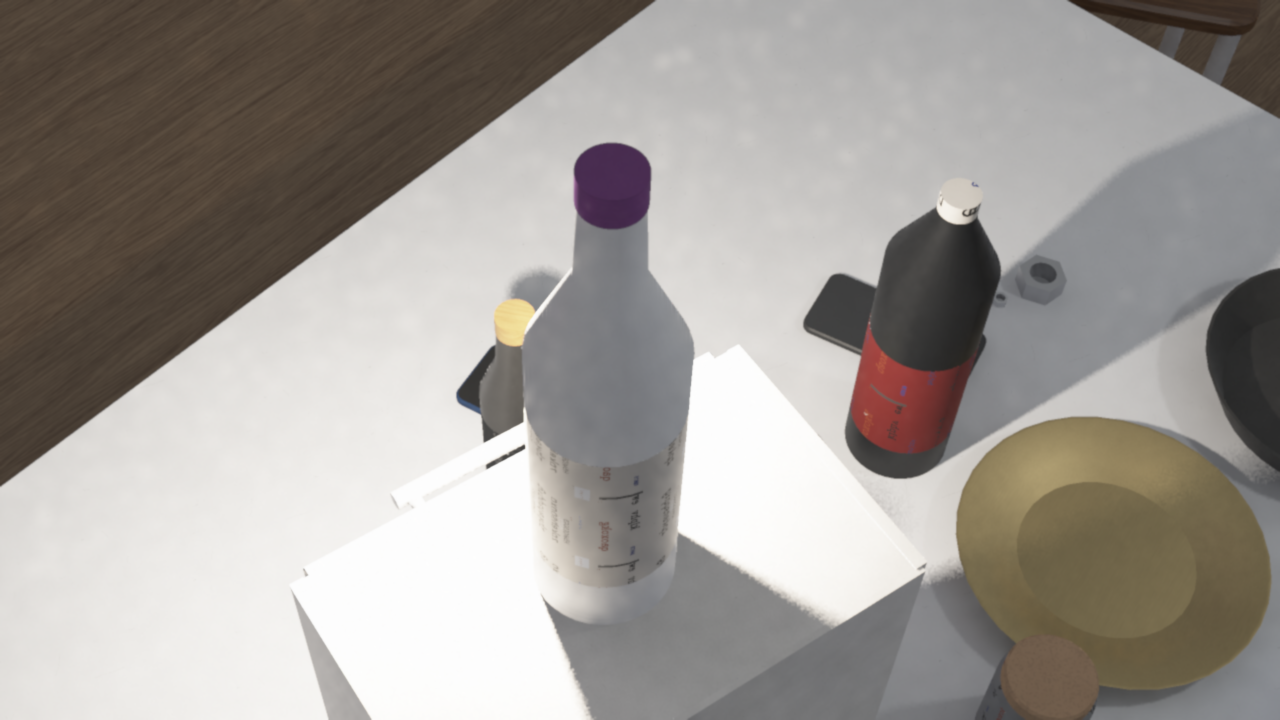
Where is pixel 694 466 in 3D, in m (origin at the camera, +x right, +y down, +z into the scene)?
(0.030, 0.059, 0.921)

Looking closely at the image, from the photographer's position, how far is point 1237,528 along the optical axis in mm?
1379

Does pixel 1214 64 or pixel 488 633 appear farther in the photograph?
pixel 1214 64

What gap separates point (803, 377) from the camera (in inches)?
58.25

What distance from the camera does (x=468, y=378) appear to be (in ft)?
4.784

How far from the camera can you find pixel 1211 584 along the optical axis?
1359 mm

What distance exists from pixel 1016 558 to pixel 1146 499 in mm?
132

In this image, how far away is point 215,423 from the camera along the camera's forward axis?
4.699 ft

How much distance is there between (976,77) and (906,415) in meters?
0.512

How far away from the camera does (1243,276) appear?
5.130 feet

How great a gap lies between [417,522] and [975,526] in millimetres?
622

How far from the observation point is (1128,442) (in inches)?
56.18

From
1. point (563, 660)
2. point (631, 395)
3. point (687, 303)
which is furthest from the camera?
point (687, 303)

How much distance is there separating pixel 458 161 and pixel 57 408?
1037 millimetres

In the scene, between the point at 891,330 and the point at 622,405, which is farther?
the point at 891,330

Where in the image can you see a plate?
(1115, 549)

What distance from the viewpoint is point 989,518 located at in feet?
4.539

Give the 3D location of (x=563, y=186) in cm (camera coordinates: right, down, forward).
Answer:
(-7.3, -16.6, 160.5)

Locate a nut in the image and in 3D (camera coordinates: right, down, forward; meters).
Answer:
(1042,271), at (0.372, -0.082, 1.549)
